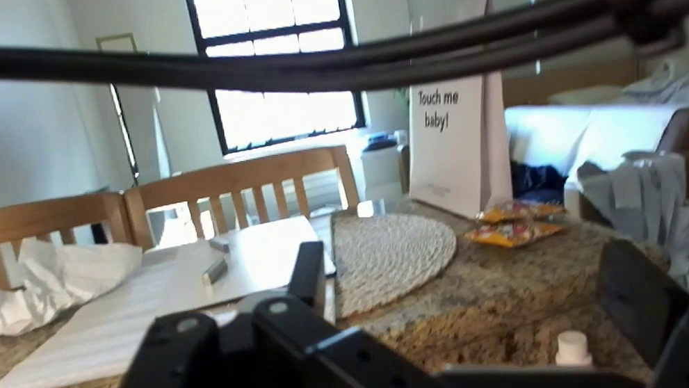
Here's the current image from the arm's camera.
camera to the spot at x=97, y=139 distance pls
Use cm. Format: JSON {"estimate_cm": 342.1}
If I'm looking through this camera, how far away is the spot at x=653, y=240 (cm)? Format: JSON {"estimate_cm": 189.1}
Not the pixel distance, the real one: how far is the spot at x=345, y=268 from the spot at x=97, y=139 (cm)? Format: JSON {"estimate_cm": 326.8}
